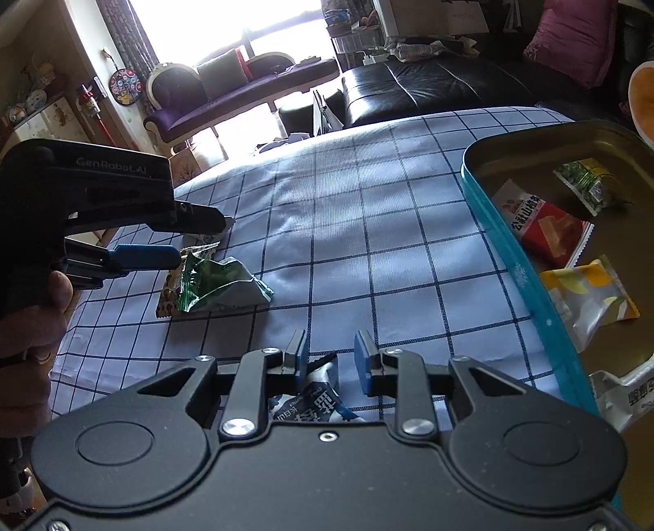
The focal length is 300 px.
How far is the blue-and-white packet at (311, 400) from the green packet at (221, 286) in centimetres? That's roughly 10.8 centimetres.
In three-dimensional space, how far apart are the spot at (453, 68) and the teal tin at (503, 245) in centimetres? The distance is about 135.6 centimetres.
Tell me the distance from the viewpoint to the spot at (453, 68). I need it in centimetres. Looks like 108.7 centimetres.
